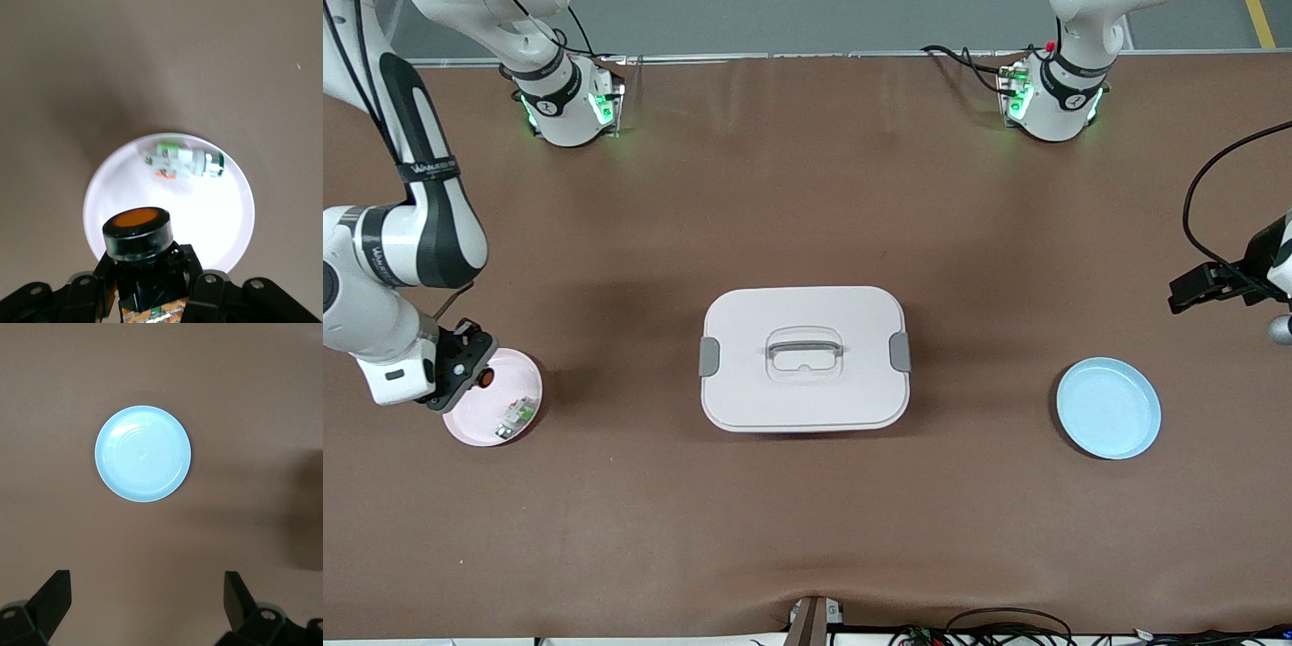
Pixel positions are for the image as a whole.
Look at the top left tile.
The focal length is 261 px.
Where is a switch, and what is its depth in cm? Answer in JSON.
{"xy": [137, 232], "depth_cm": 12.2}
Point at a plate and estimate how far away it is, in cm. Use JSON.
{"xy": [227, 218], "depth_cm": 29.7}
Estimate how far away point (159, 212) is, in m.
0.140
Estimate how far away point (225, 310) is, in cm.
10.3
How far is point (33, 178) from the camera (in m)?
0.284
